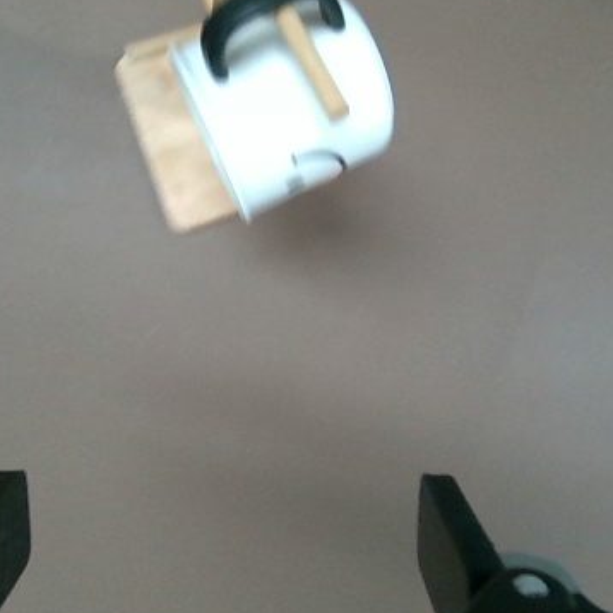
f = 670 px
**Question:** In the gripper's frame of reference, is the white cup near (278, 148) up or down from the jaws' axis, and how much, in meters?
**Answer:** 0.100m up

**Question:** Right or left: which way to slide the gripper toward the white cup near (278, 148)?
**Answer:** right

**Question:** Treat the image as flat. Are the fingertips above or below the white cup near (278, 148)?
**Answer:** below

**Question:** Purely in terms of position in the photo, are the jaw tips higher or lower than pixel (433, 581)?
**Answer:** higher

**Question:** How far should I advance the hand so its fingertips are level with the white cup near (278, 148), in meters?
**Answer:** around 0.153m

